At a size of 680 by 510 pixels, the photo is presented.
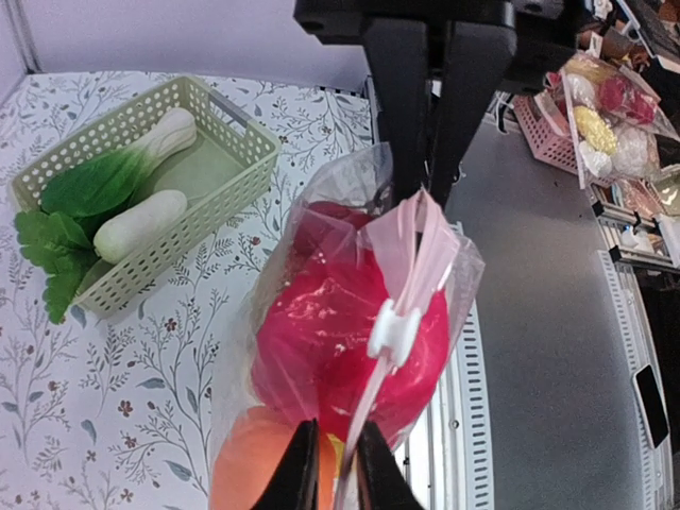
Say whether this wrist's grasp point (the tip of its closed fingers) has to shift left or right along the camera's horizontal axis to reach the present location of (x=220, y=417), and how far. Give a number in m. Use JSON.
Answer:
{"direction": "left", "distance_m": 0.118}

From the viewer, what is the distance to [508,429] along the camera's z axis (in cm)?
38.0

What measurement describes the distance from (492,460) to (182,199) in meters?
0.483

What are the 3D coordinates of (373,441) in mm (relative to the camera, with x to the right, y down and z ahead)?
(9, 45, 76)

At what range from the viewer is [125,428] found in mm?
295

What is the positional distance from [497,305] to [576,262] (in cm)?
22.5

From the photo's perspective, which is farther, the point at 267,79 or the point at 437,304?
the point at 267,79

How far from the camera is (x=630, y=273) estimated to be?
581 mm

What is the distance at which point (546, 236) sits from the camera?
55.6cm

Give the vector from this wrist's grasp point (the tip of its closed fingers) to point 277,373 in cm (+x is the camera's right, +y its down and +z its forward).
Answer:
(-1.9, -1.2, 1.7)

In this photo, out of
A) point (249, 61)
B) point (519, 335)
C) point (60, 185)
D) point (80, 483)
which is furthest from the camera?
point (249, 61)

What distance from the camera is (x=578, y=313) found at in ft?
1.620

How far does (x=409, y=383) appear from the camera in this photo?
0.102 metres

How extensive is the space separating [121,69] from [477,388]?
83.6 centimetres

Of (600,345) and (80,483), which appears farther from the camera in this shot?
(600,345)

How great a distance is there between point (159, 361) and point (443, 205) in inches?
13.31

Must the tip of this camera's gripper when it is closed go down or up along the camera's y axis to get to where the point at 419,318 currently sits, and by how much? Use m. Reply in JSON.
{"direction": "up", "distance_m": 0.035}

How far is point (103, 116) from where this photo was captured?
0.374 meters

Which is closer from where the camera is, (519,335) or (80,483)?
(80,483)

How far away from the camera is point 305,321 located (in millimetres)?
110

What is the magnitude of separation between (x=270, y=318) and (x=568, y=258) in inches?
23.94

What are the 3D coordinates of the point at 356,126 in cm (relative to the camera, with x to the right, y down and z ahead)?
(3.2, -20.2, 57.2)

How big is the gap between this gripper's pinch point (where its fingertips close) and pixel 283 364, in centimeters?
2.8

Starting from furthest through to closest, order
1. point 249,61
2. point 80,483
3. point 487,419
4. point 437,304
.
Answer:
point 249,61 > point 487,419 > point 80,483 > point 437,304

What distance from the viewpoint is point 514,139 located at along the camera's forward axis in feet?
2.213

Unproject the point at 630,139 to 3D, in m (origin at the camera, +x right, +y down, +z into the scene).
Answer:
(0.579, -0.217, 0.529)

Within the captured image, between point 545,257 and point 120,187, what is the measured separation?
62.4 centimetres
